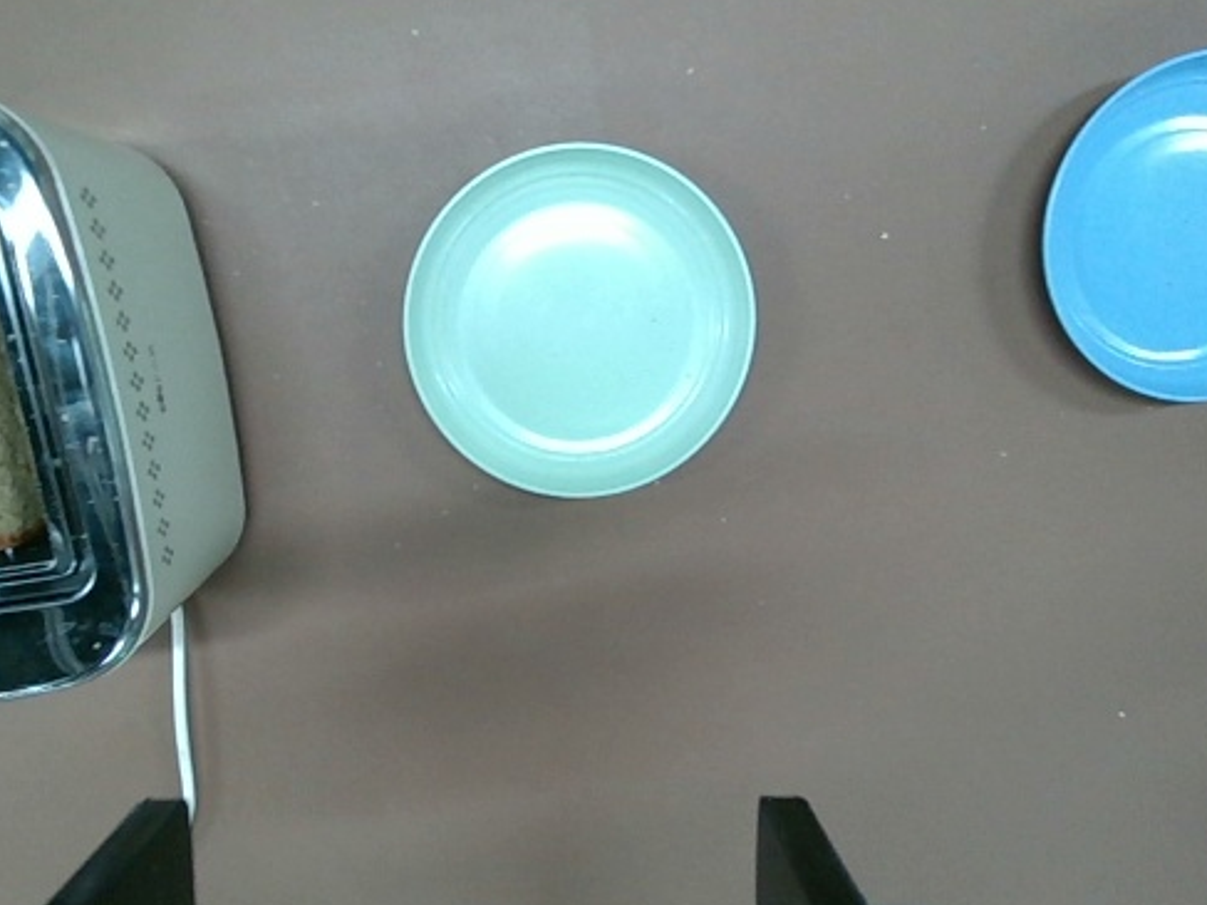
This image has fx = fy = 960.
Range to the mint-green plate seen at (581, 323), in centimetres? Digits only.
55.9

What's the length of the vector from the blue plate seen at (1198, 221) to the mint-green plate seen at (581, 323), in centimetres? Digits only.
36.6

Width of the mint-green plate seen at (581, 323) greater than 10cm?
Yes.

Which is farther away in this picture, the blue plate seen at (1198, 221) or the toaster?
blue plate

